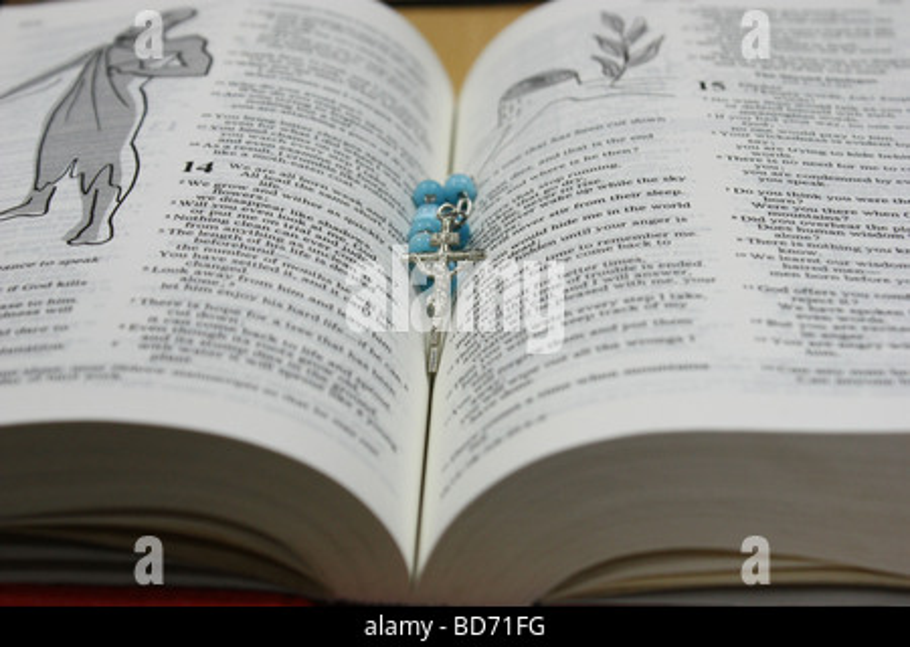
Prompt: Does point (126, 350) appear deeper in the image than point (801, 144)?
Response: No.

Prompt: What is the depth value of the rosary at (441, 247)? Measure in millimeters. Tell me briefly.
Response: Around 296 mm.

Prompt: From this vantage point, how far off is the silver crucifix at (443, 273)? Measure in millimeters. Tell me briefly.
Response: Approximately 293 mm.

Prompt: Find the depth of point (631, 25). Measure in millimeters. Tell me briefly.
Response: I'd estimate 337 mm.

